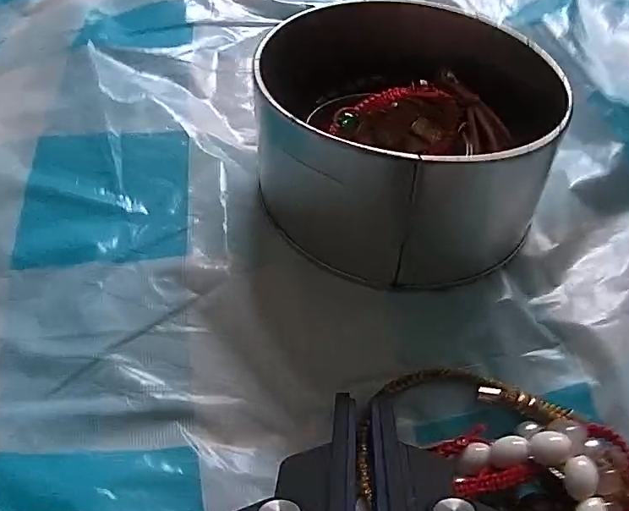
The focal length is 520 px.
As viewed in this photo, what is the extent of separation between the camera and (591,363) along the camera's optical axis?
0.138 meters

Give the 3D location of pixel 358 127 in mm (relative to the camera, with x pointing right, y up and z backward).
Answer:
(14, 42, -168)

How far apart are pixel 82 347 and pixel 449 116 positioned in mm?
138

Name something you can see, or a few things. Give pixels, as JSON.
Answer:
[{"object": "gold-coloured chain", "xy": [458, 383]}]

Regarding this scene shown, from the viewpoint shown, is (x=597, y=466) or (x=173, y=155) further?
(x=173, y=155)

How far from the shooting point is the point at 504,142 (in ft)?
0.537

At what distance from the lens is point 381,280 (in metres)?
0.152

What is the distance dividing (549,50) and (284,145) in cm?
15.1

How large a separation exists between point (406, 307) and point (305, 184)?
46mm

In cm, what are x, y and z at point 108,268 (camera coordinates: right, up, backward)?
(-6.0, -0.3, -14.3)

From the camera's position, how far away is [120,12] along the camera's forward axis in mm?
235

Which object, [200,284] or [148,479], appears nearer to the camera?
[148,479]

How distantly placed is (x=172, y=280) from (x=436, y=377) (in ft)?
0.256

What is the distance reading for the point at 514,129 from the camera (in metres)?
0.168

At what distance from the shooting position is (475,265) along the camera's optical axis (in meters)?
0.151

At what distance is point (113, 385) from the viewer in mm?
124

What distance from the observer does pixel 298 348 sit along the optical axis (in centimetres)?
13.8

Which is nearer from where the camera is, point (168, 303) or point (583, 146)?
point (168, 303)
